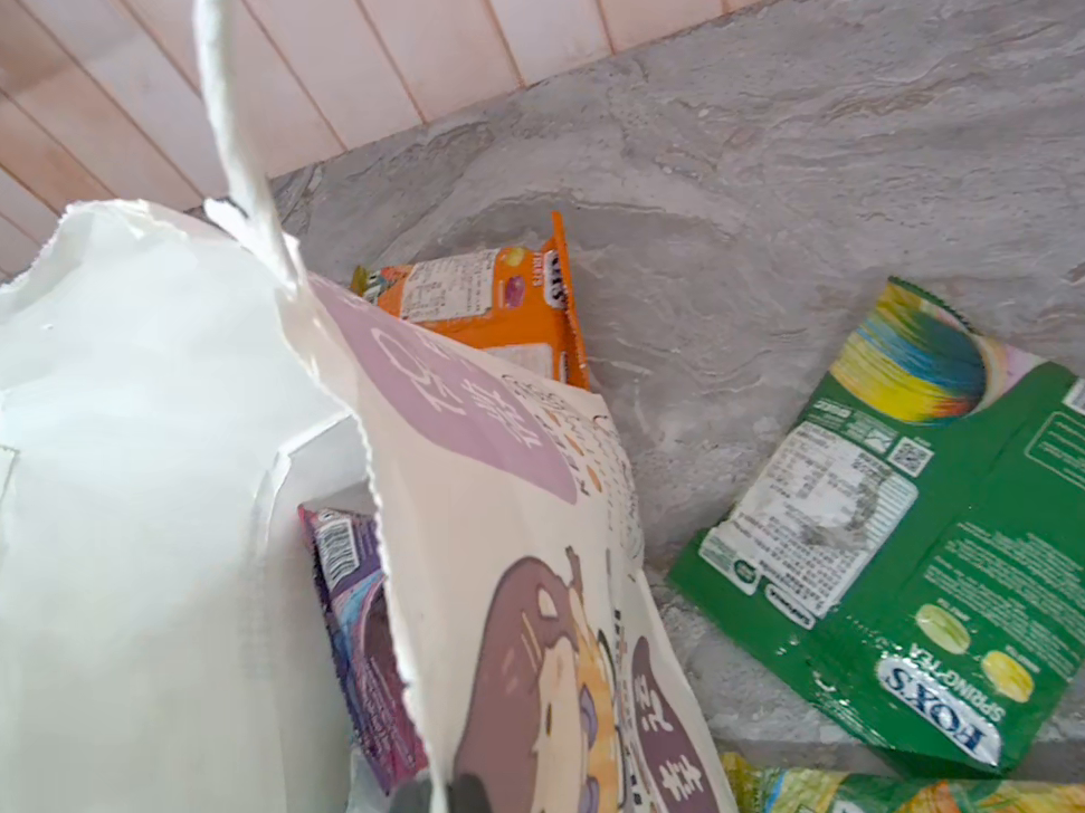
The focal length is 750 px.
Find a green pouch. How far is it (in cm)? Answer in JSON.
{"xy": [960, 513], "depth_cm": 29.6}
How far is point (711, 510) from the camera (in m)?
0.364
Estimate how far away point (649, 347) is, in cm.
41.2
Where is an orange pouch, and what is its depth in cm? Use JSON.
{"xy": [498, 299], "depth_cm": 42.6}
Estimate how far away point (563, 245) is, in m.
0.430
